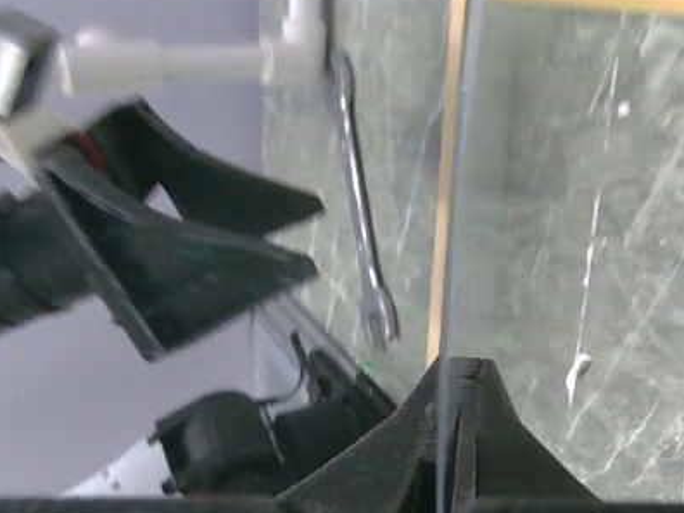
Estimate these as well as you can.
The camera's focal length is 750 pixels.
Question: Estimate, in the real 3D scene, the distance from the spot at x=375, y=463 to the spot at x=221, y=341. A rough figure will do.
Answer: That's roughly 32 inches.

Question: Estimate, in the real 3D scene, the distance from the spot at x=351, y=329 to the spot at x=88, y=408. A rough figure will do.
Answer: That's roughly 14 inches.

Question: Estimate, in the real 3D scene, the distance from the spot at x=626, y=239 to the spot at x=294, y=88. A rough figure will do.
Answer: That's roughly 17 inches.

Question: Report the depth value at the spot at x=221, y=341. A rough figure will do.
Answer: Estimated at 35 inches.

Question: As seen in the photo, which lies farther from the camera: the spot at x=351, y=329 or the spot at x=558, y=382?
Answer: The spot at x=351, y=329, I'd say.

